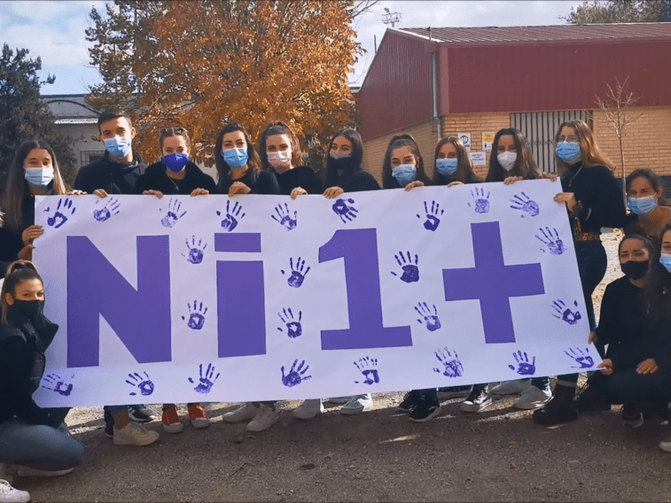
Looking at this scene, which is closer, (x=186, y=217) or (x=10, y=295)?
(x=10, y=295)

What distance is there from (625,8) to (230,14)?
25.6 meters

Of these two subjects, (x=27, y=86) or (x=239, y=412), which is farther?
(x=27, y=86)

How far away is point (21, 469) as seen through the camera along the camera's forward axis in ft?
12.9

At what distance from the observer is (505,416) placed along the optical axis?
475cm

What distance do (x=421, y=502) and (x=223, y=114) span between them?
44.7ft

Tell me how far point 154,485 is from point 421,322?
1.90 metres

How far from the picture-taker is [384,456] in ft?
13.6

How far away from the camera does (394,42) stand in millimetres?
22547

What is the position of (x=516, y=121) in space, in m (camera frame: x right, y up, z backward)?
(4.65, 3.34, -18.56)

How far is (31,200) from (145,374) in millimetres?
1331

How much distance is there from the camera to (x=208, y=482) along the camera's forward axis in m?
3.84

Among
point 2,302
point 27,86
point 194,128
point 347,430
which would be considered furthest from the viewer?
point 27,86

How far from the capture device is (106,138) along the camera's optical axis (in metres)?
4.68

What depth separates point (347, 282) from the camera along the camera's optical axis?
4675mm

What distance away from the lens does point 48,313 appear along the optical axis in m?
4.31

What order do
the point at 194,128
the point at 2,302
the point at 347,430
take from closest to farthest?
the point at 2,302
the point at 347,430
the point at 194,128

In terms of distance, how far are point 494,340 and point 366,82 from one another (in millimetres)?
23182

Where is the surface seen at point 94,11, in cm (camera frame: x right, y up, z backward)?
(-765, 761, -2235)

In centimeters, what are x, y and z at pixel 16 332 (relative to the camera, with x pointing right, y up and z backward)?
(-171, -43, -375)

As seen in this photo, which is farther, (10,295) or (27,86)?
(27,86)

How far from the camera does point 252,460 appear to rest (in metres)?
4.15

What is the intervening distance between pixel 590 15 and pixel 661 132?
67.0ft
